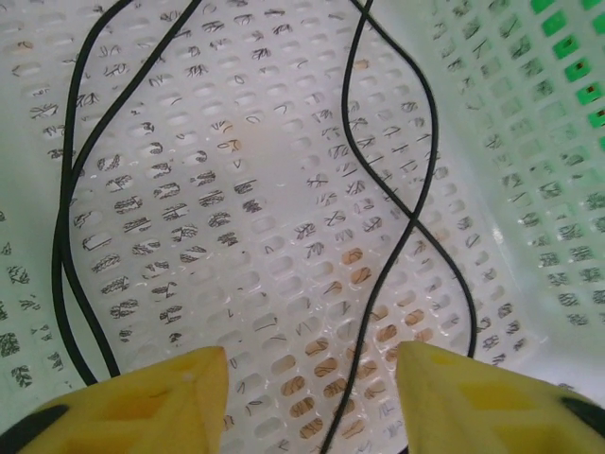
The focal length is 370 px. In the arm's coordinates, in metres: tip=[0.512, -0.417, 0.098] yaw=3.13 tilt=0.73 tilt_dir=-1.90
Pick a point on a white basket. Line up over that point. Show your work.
White basket: at (223, 180)
Going straight down, the gripper lands at: (272, 345)
Offset right in the image ≈ -0.022 m
Offset up in the image ≈ 0.069 m
Image right, in the arm's axes = (cos(yaw), sin(yaw)) = (cos(3.13), sin(3.13)) = (-1.000, 0.012)
Image up, in the arm's axes = (-sin(yaw), cos(yaw)) = (-0.012, -1.000)
Move = offset right × image right + offset up × image up = -0.022 × (-1.000, 0.012) + 0.069 × (-0.012, -1.000) = (0.021, -0.069) m
New position = tip + move = (0.512, -0.417) + (0.021, -0.069) = (0.533, -0.486) m
Length of the move = √(0.021² + (-0.069)²) = 0.072 m
Lined up to begin with (within 0.02 m)? 0.072 ≥ 0.02, so no
